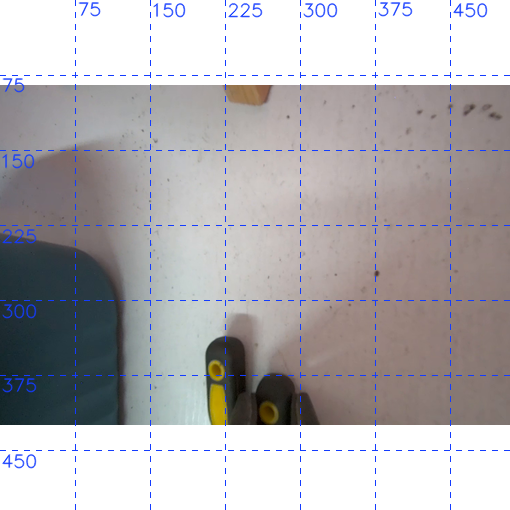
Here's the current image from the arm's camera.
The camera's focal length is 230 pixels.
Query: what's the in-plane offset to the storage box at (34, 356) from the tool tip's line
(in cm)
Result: Left by 10.5 centimeters / up by 1.7 centimeters.
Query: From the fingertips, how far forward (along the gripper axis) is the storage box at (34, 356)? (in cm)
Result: Approximately 0.8 centimeters.
